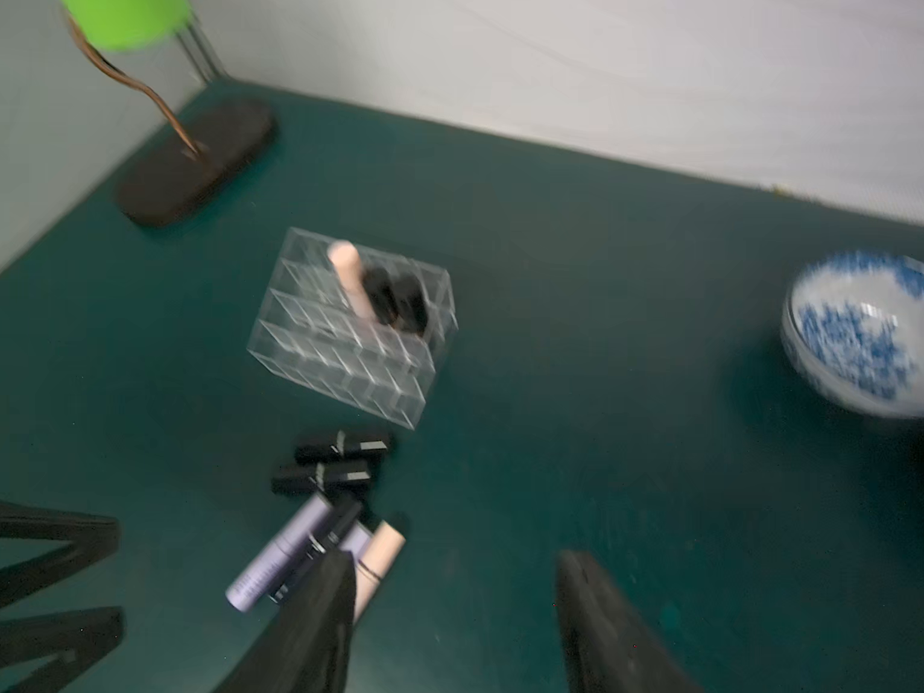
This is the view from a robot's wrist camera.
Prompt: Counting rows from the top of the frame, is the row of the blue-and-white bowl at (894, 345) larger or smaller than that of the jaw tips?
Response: smaller

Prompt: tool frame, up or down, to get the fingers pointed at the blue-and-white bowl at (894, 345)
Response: down

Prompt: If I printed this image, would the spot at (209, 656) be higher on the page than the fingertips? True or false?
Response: false

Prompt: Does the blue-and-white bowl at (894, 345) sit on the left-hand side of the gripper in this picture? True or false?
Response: false

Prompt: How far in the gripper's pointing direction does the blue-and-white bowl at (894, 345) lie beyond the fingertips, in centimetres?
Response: around 20.7 centimetres

